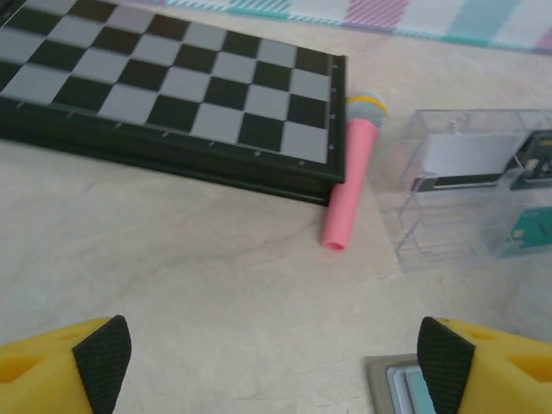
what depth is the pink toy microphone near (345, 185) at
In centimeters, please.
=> 30.6 centimeters from the camera.
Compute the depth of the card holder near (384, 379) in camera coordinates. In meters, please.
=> I'd say 0.247 meters.
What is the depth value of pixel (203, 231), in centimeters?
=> Somewhere near 29.1 centimeters.
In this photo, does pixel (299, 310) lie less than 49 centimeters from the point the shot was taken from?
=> Yep.
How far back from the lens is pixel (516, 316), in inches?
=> I'd estimate 11.8 inches.
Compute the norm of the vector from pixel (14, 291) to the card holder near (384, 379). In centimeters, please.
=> Roughly 27.7 centimeters.
